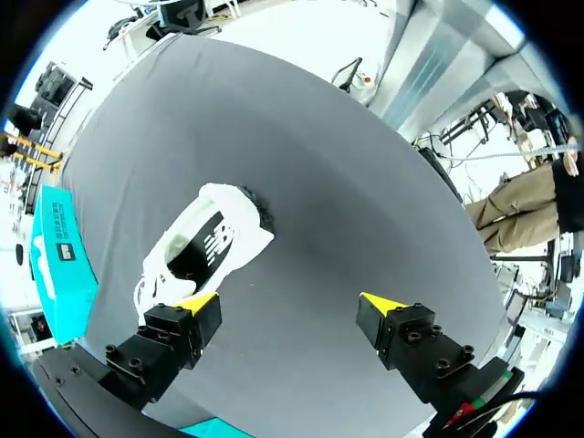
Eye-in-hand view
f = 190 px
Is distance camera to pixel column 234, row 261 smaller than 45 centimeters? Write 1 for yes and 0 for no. 1
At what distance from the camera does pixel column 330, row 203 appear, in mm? The camera is 265 millimeters from pixel column 330, row 203.
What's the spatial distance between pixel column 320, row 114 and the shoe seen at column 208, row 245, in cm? 26.3 centimeters
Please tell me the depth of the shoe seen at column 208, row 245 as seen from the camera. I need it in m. It's 0.223 meters away.
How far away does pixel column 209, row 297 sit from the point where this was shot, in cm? Looks like 9.6 centimeters.
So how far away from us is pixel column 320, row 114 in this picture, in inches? Maybe 11.0 inches.
